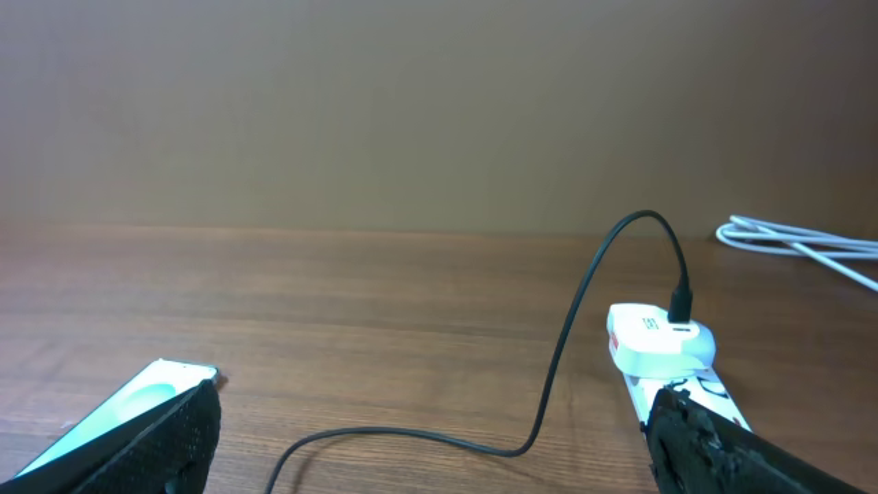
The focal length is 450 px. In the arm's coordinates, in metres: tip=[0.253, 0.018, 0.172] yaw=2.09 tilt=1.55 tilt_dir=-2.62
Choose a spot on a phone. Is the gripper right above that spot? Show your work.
Phone: at (169, 378)
Going straight down, the gripper lands: below the picture
Error right in the picture ≈ -0.224 m
Error up in the picture ≈ 0.211 m
Picture right, in the arm's axes = (cos(yaw), sin(yaw)) = (cos(2.09), sin(2.09)) = (-0.496, 0.868)
Picture up, in the arm's axes = (-sin(yaw), cos(yaw)) = (-0.868, -0.496)
Move = error right × picture right + error up × picture up = -0.224 × (-0.496, 0.868) + 0.211 × (-0.868, -0.496) = (-0.072, -0.299) m
Target = tip + move = (0.253, 0.018) + (-0.072, -0.299) = (0.181, -0.281) m
Distance to move = √((-0.072)² + (-0.299)²) = 0.308 m
Lined up (within 0.02 m)? 0.308 ≥ 0.02, so no
